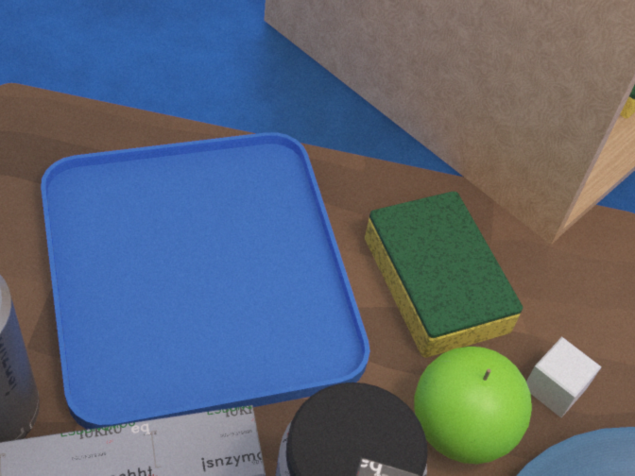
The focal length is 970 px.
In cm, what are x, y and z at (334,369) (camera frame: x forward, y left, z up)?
(63.3, -1.1, -8.6)

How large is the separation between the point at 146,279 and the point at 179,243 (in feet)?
0.12

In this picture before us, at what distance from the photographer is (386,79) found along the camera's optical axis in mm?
755

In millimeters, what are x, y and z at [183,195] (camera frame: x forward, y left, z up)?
(707, 98, 31)

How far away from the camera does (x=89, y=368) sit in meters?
0.62

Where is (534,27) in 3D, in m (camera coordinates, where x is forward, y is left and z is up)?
(0.617, -0.139, 0.135)

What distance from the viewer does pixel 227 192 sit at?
0.71 m

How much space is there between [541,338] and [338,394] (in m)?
0.22

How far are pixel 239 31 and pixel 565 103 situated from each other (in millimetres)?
313

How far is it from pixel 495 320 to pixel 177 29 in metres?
0.38

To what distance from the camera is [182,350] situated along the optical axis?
2.069 feet

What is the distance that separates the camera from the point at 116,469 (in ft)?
1.77

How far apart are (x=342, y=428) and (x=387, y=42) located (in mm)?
346

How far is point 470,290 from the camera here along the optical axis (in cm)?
64.6

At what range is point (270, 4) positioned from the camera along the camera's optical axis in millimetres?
815

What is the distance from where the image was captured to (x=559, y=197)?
683 mm

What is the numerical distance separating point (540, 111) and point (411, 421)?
260 millimetres

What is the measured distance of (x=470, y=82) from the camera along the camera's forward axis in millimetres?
688
